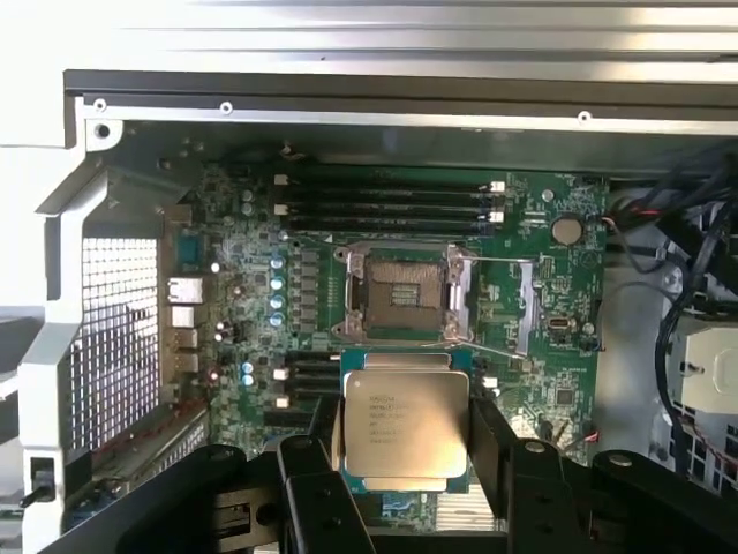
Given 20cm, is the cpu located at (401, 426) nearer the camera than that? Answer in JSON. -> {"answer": true}
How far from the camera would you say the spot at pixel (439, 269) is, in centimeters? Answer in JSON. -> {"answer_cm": 32.7}
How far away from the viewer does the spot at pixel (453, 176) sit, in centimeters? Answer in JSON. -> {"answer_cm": 32.2}
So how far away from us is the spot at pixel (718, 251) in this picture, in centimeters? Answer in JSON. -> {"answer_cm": 29.3}
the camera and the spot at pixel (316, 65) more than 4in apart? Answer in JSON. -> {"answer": true}
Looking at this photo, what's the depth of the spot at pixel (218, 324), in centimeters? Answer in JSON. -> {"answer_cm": 32.7}
